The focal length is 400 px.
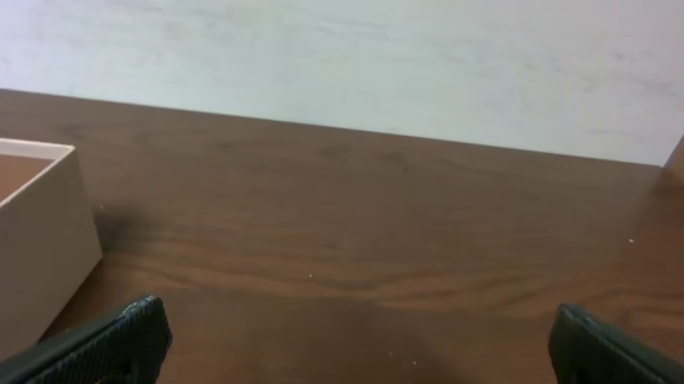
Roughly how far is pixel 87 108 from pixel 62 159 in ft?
1.16

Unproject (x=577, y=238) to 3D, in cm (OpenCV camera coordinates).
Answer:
(25.8, 5.2, 43.2)

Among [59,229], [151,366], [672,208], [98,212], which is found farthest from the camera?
[672,208]

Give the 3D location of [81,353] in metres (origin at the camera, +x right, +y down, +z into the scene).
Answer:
(-0.045, 0.028, 0.071)

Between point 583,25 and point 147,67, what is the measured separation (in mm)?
607

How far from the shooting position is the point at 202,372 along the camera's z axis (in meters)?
0.26

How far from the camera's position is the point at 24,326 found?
0.24 m

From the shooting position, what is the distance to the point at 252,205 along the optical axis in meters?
0.41

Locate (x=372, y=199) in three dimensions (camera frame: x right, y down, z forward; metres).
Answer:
(0.035, 0.008, 0.452)

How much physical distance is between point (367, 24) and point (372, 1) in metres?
0.03

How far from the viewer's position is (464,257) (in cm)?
38.4

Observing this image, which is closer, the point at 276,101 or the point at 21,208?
the point at 21,208

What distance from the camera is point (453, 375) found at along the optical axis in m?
0.27

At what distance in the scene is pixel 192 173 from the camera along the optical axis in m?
0.45

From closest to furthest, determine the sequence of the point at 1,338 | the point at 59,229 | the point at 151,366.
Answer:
the point at 151,366, the point at 1,338, the point at 59,229

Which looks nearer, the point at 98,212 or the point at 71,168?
the point at 71,168

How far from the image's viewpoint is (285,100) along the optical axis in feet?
1.94

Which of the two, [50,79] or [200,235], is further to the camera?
[50,79]

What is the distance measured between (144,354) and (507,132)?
62.1 centimetres

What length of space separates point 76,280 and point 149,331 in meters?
0.26

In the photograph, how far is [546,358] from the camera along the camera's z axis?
29.3 cm

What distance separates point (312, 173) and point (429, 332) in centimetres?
24.5

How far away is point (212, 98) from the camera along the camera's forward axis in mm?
591
